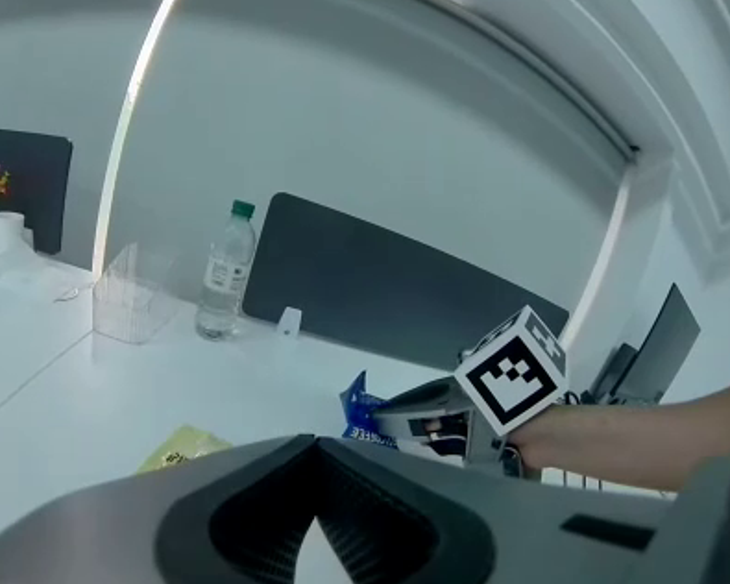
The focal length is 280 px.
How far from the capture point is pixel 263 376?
0.370m

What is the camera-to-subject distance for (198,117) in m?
0.593

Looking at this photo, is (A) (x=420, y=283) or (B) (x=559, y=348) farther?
(A) (x=420, y=283)

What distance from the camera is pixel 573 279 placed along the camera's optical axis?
1.023m

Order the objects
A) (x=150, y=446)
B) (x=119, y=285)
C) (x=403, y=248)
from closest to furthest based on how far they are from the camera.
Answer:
(x=150, y=446), (x=119, y=285), (x=403, y=248)

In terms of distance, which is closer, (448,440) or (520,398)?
(520,398)

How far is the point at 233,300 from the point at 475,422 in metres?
0.350

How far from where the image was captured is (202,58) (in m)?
0.545

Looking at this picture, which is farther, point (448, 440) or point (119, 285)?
point (119, 285)

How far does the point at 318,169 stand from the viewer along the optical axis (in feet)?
2.325

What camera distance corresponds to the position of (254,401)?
31.3 cm

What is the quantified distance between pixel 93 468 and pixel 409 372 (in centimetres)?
53.6

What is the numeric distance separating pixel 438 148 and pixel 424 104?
133 mm

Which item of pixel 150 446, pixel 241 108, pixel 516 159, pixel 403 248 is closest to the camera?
pixel 150 446

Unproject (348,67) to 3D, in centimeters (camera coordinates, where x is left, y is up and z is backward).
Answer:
(2.3, 61.0, -64.7)

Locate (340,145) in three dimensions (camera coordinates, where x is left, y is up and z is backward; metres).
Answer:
(0.055, 0.395, -0.704)

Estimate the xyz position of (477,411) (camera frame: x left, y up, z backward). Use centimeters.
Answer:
(-9.7, -9.8, -22.1)

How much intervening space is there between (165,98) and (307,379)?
81.2 centimetres

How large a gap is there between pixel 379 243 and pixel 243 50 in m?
0.656

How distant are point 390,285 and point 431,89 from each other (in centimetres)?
61.0

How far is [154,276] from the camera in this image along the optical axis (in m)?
0.366

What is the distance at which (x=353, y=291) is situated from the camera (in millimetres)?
523

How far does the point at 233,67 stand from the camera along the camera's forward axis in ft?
1.893
